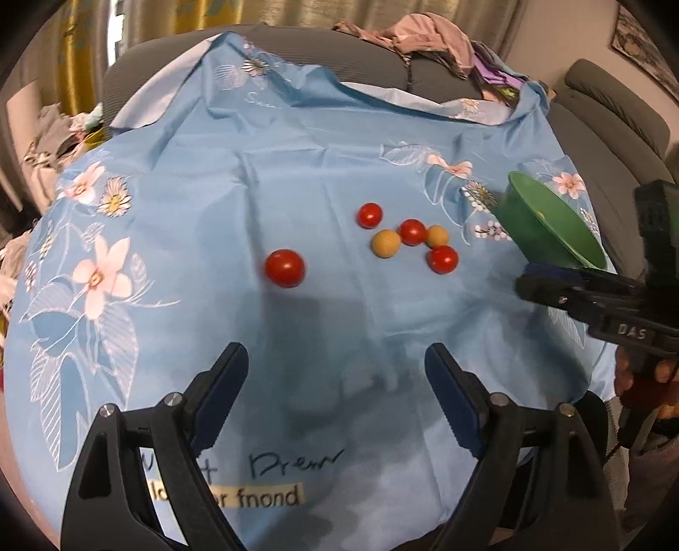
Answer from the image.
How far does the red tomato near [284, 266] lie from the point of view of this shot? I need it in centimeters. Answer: Roughly 18.9 centimeters from the viewpoint.
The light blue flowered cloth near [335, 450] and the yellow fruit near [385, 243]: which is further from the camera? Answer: The yellow fruit is more distant.
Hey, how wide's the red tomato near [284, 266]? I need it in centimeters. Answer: I'd say 3.1 centimeters.
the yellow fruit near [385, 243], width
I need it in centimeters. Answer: 2.6 centimeters wide.
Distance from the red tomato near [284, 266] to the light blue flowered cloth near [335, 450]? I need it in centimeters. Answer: Straight line: 13.1 centimeters.
